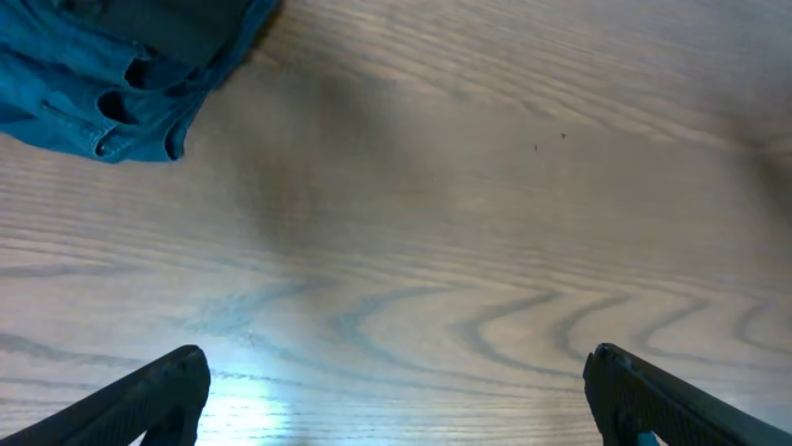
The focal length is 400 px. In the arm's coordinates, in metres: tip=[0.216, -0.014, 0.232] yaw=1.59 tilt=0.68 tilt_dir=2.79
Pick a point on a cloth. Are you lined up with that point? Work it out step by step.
Cloth: at (103, 99)
Spot straight below the gripper: (311, 312)
Offset right in the image ~ -0.147 m
Offset up in the image ~ 0.141 m
Image right, in the arm's axes = (cos(yaw), sin(yaw)) = (cos(1.59), sin(1.59)) = (-0.019, 1.000)
Image up, in the arm's axes = (-sin(yaw), cos(yaw)) = (-1.000, -0.019)
Move = offset right * image right + offset up * image up = -0.147 * (-0.019, 1.000) + 0.141 * (-1.000, -0.019) = (-0.138, -0.150) m
New position = tip + move = (0.216, -0.014) + (-0.138, -0.150) = (0.078, -0.164) m
Distance to move = sqrt((-0.138)**2 + (-0.150)**2) = 0.204 m
Lined up (within 0.02 m)? 0.204 >= 0.02, so no
